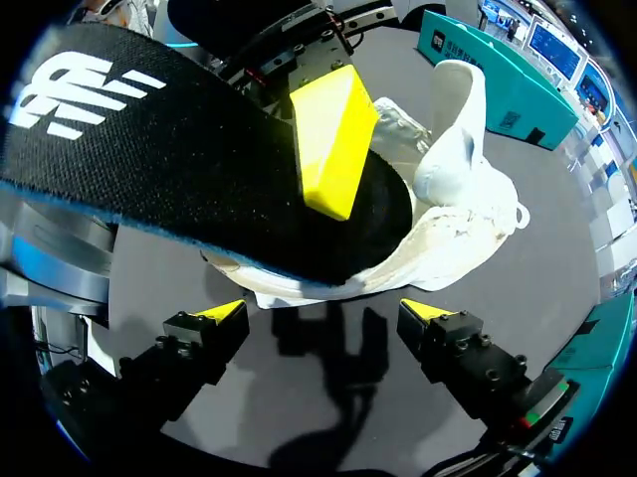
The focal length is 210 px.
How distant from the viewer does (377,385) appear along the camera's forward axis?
0.145 metres

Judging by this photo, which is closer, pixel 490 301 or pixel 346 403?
pixel 346 403

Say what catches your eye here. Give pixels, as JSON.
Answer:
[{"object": "black insole", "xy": [178, 174]}]

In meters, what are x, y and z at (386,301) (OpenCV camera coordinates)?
(0.056, 0.065, 0.174)

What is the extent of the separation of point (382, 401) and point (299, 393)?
7.6cm

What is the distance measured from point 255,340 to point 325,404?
0.089 metres

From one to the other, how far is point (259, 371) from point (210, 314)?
114 millimetres

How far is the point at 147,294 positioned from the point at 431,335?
277 mm

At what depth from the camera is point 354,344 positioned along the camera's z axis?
161mm

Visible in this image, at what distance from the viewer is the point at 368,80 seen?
29.9cm

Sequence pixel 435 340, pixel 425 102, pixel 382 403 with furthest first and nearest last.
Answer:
pixel 425 102
pixel 382 403
pixel 435 340

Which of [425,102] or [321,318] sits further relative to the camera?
[425,102]

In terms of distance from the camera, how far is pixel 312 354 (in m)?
0.159

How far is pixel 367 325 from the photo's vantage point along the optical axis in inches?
6.56

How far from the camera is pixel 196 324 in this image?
0.209 ft

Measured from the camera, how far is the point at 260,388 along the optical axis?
14.6 cm

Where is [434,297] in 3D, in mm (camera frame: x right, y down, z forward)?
(105, 65, 171)

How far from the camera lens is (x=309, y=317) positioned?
0.171 m
